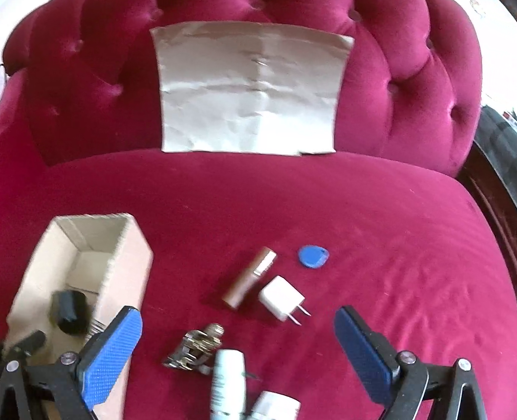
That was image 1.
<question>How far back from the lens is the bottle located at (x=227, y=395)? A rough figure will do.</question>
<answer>About 0.14 m</answer>
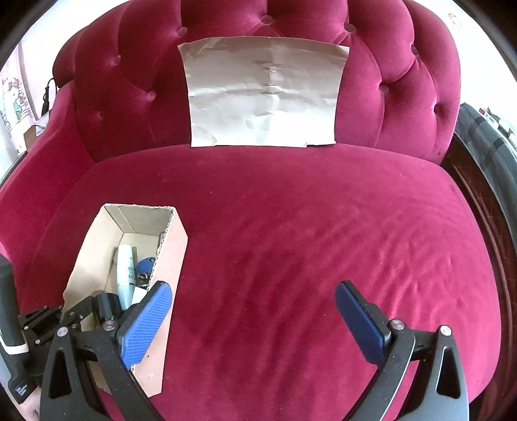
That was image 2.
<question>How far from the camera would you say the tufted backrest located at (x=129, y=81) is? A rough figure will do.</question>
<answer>About 0.31 m</answer>
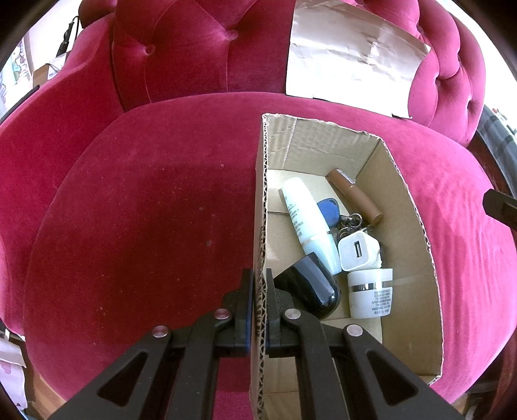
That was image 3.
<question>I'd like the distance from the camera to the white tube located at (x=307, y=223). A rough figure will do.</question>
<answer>About 0.15 m</answer>
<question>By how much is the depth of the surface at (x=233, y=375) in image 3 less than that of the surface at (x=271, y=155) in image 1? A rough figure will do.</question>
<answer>0.28 m</answer>
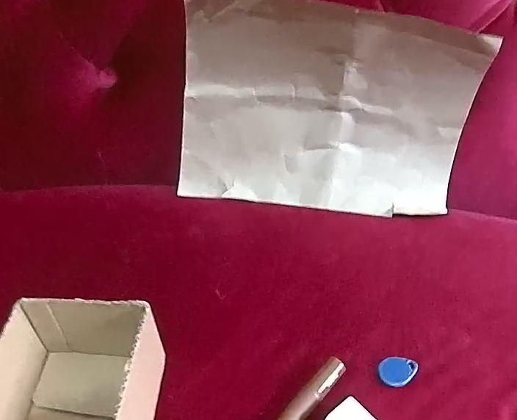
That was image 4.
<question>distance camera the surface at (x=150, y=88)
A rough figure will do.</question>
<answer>About 0.51 m</answer>
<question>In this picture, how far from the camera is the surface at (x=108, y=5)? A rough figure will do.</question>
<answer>About 0.48 m</answer>
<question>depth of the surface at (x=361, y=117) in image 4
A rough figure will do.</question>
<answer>About 0.48 m</answer>
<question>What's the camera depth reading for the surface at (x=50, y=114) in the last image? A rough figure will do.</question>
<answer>About 0.55 m</answer>
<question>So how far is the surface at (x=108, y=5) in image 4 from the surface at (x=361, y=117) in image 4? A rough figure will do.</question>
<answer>About 0.33 m</answer>
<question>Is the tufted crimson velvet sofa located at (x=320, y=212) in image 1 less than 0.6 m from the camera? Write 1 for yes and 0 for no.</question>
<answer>1</answer>
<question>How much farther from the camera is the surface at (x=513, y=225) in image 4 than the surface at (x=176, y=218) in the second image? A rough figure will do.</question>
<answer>0.27 m</answer>
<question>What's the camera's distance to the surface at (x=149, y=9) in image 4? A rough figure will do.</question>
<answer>About 0.48 m</answer>
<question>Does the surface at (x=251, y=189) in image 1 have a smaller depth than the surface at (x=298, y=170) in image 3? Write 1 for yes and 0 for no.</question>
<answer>0</answer>
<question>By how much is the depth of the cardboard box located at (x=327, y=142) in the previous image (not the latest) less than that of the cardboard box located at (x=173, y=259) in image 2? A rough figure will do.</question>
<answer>0.04 m</answer>
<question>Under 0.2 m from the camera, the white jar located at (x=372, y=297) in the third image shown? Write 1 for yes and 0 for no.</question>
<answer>1</answer>
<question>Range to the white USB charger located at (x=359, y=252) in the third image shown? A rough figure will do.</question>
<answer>About 0.13 m</answer>
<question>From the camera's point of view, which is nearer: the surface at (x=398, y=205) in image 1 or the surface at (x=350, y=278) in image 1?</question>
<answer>The surface at (x=350, y=278) in image 1</answer>
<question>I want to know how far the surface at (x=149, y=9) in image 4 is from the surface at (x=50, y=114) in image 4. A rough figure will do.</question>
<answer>About 0.18 m</answer>
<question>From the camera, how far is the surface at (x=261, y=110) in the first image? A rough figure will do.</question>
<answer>About 0.39 m</answer>
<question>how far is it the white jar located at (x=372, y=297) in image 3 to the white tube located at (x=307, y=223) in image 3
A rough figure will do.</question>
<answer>About 0.08 m</answer>
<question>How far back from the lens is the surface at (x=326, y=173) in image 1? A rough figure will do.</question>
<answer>About 0.36 m</answer>
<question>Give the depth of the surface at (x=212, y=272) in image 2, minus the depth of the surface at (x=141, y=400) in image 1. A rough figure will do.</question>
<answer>0.10 m</answer>
